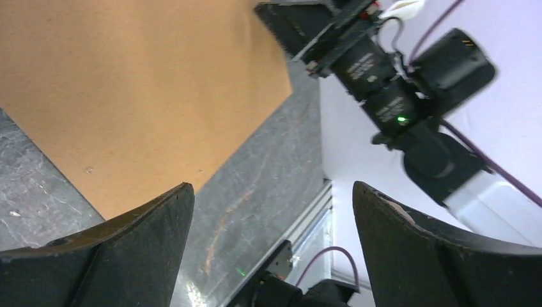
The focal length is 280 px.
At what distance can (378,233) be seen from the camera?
111mm

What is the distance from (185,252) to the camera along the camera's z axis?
0.298 m

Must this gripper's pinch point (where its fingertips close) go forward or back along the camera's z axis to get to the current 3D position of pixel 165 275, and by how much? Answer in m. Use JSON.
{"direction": "back", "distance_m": 0.039}

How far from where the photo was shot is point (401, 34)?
45.6 centimetres

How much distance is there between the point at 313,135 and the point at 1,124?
0.442m

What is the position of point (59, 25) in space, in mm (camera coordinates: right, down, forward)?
(-141, -84, 179)

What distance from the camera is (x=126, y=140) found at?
0.227 meters

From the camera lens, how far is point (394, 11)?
27.9cm

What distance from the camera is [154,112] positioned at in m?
0.245

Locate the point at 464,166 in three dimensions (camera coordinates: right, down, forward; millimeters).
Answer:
(180, 12, 261)

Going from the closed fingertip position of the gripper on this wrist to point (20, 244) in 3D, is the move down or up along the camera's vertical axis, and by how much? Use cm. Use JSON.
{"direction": "down", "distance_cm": 4.0}

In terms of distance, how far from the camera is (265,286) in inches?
15.97

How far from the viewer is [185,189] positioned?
135mm

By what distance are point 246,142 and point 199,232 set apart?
124 mm

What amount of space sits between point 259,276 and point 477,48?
39.3 centimetres

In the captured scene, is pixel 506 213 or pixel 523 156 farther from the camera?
pixel 523 156

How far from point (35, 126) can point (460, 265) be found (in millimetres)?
230

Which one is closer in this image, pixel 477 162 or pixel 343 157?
pixel 477 162

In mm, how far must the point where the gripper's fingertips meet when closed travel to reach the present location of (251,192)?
241

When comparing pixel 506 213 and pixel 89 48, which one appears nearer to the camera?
pixel 89 48

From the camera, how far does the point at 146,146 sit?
0.242 meters

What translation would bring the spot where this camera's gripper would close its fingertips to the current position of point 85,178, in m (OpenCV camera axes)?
(-0.140, -0.001, 0.055)

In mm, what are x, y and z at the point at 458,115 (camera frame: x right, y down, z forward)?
(306, -65, 458)

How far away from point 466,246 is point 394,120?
253mm

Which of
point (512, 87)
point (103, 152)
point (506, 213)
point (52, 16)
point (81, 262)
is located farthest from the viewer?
point (512, 87)

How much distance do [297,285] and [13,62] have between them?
0.547 m

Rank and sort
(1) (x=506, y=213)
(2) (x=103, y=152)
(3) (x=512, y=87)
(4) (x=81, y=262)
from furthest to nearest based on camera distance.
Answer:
(3) (x=512, y=87), (1) (x=506, y=213), (2) (x=103, y=152), (4) (x=81, y=262)
